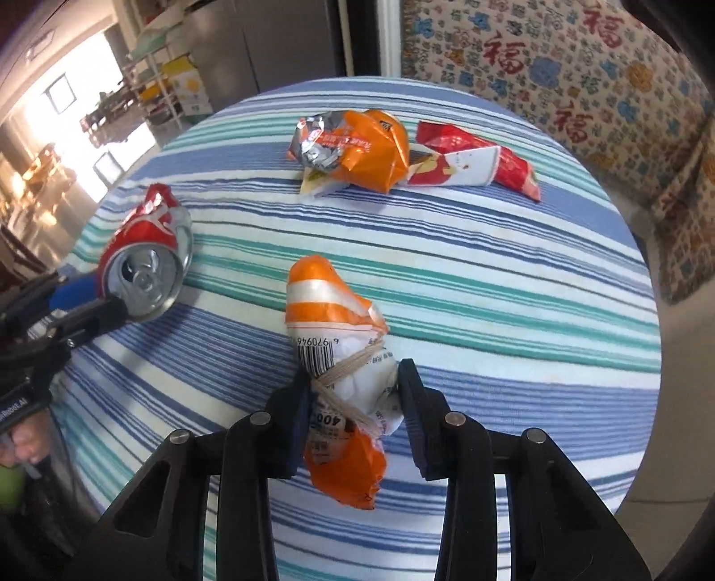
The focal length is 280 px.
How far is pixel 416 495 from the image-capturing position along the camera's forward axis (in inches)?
4.58

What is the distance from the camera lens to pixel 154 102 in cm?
124.2

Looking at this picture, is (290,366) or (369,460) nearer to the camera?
(369,460)

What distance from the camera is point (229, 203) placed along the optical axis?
0.724ft

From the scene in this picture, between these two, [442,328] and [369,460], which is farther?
[442,328]

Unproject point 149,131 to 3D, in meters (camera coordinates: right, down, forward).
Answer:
(-1.730, -1.395, 1.535)

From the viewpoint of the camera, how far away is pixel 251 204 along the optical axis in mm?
216

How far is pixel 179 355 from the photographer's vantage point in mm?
159

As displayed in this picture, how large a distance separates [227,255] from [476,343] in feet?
0.604

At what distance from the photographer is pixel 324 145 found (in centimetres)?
17.1

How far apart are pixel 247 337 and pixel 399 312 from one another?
0.095 meters

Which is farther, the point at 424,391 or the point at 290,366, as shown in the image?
the point at 290,366

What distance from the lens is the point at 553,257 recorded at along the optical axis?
0.177m

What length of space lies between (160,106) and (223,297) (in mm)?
2201

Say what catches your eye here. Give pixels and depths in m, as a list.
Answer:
- tabletop (513, 277): 0.171 m
- red packet (483, 165): 0.182 m
- orange-and-white wrapper (343, 353): 0.096 m

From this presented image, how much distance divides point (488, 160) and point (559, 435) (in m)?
0.201

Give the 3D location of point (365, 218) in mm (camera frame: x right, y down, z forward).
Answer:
(8, -57, 200)

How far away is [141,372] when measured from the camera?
154 millimetres
